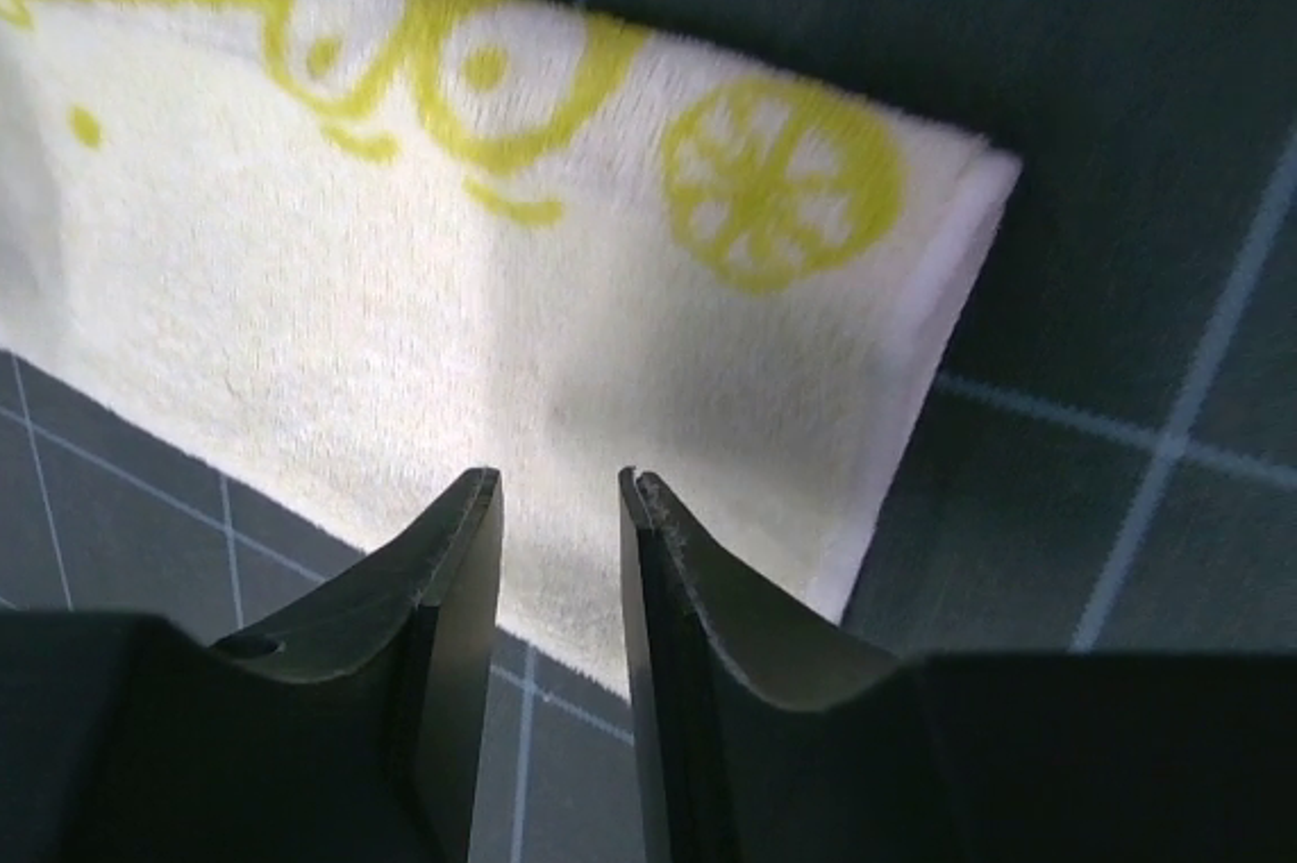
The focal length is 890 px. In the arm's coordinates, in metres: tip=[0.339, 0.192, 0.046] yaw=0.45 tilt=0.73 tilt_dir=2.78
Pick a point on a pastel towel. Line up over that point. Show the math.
Pastel towel: pixel (371, 225)
Where the gripper would land: (596, 460)
Gap right in the image ≈ -0.046 m
Gap up in the image ≈ 0.038 m
Image right, in the arm's axes = (cos(yaw), sin(yaw)) = (cos(0.45), sin(0.45)) = (0.900, 0.435)
Image up, in the arm's axes = (-sin(yaw), cos(yaw)) = (-0.435, 0.900)
Move = gap right × image right + gap up × image up = -0.046 × (0.900, 0.435) + 0.038 × (-0.435, 0.900) = (-0.058, 0.014) m
New position = tip + move = (0.339, 0.192) + (-0.058, 0.014) = (0.281, 0.206) m
Distance to move = √((-0.058)² + 0.014²) = 0.060 m
Lined up to begin with (within 0.02 m)? 0.060 ≥ 0.02, so no
